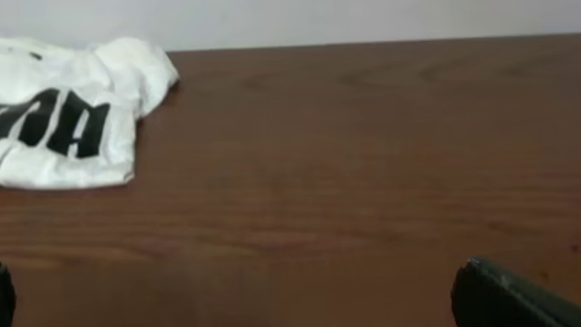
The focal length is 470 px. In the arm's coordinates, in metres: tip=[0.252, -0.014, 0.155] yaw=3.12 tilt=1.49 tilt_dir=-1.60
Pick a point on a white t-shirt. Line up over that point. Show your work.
White t-shirt: at (15, 131)
Going straight down, the gripper lands: below the picture
Gap right in the picture ≈ -0.185 m
Gap up in the picture ≈ 0.270 m
Picture right, in the arm's axes = (cos(yaw), sin(yaw)) = (cos(3.12), sin(3.12)) = (-1.000, 0.022)
Picture up, in the arm's axes = (-sin(yaw), cos(yaw)) = (-0.022, -1.000)
Move = gap right × picture right + gap up × picture up = -0.185 × (-1.000, 0.022) + 0.270 × (-0.022, -1.000) = (0.179, -0.274) m
Goal = tip + move = (0.252, -0.014) + (0.179, -0.274) = (0.431, -0.288) m
Distance to move = √(0.179² + (-0.274)²) = 0.327 m
Lined up before moving (within 0.02 m)? 0.327 ≥ 0.02, so no
